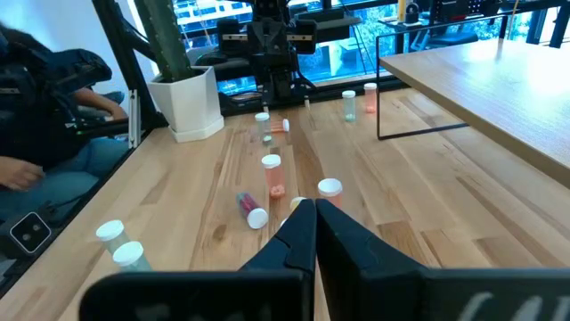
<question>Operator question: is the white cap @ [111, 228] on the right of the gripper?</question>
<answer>no</answer>
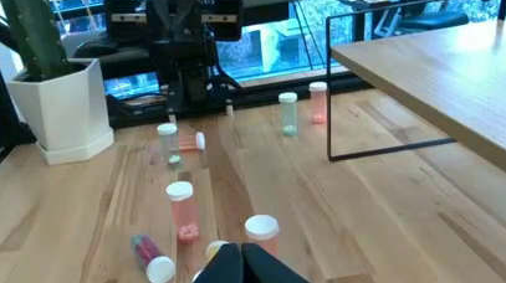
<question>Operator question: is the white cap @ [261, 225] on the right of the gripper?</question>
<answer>yes</answer>
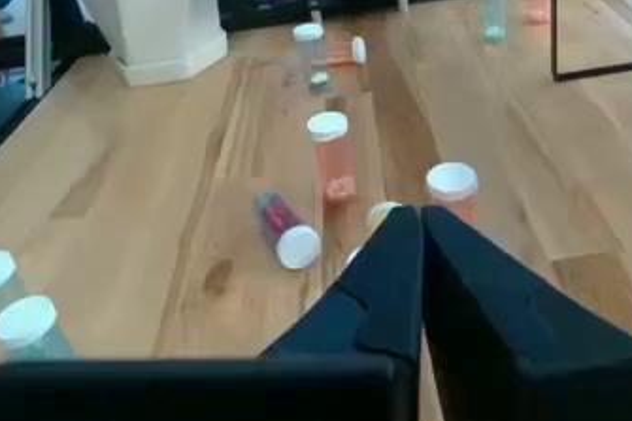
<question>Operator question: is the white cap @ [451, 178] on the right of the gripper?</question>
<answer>yes</answer>
